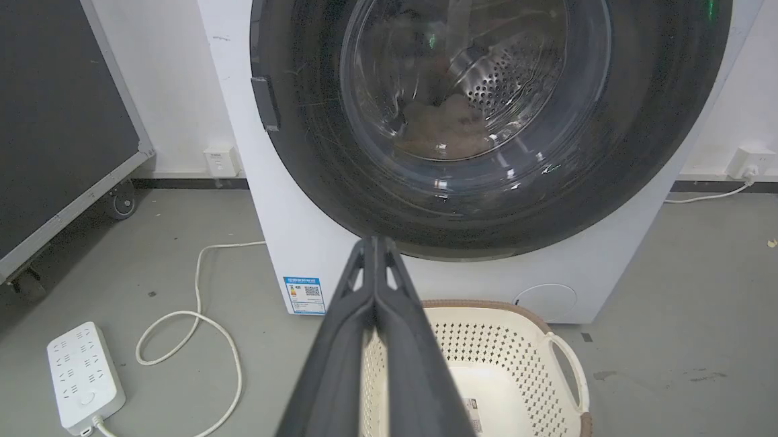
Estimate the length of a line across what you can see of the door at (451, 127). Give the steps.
Actual size ≈ 47.5 cm
Opposite edges: (265, 127), (691, 127)
Size in pixels = 691 - 265 = 426 px
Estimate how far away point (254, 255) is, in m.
0.88
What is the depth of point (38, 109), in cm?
71.3
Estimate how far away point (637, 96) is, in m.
0.34
